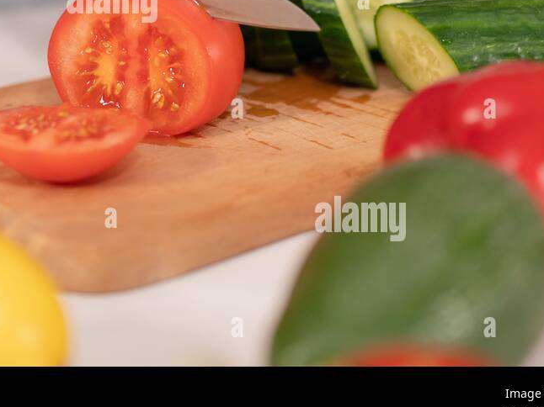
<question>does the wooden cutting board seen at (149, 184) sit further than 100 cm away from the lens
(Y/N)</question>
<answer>N.</answer>
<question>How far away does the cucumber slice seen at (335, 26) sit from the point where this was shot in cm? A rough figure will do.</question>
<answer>74 cm.</answer>
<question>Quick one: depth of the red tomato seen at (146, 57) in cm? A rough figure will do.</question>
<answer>69 cm.</answer>
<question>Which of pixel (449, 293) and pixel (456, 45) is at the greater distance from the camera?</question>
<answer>Pixel (456, 45).</answer>
